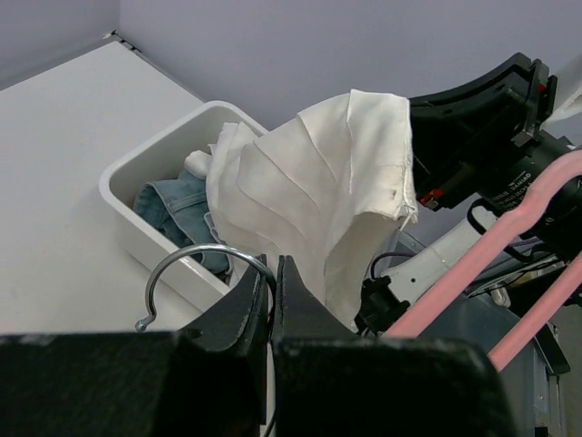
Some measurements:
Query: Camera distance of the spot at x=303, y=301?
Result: About 9.5 cm.
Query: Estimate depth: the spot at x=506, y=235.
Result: About 15.3 cm.
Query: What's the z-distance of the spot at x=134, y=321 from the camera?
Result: About 53.1 cm.
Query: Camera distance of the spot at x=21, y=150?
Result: About 59.5 cm.
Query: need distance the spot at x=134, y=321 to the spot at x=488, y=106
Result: About 52.2 cm.
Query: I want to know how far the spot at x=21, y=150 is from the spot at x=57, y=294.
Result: About 26.8 cm.
